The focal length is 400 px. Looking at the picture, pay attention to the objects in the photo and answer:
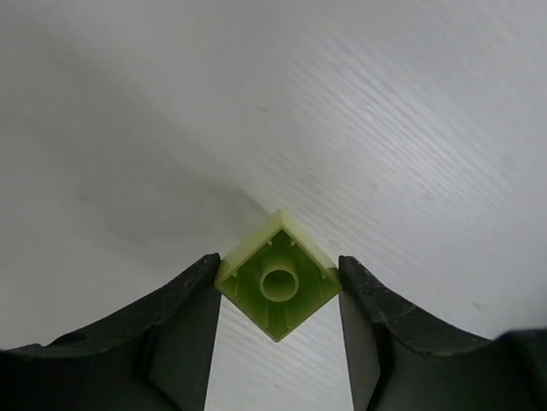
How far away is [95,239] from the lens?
15.6cm

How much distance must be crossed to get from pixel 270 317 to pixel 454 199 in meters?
0.098

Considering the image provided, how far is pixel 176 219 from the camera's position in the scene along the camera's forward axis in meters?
0.157

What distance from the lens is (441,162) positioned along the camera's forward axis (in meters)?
0.164

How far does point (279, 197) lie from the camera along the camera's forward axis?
0.525 ft

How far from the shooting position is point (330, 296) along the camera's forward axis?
0.425 ft

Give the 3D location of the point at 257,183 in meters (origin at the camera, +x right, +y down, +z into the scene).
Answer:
(-0.006, -0.008, 0.158)

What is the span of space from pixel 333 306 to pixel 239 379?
56 mm

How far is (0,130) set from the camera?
14.2cm

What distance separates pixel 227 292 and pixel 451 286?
0.114 metres

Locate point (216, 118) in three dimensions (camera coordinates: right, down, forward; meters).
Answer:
(-0.021, -0.032, 0.149)

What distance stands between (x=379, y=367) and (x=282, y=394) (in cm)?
13.0

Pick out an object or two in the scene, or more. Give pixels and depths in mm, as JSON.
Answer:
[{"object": "yellow-green brick", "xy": [278, 282], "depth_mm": 130}]

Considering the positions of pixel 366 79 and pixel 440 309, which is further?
pixel 440 309

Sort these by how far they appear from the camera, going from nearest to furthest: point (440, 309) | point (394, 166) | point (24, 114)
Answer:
point (24, 114)
point (394, 166)
point (440, 309)

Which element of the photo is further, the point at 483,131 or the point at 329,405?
the point at 329,405

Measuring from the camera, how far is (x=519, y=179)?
17.1 cm

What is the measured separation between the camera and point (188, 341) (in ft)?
0.331
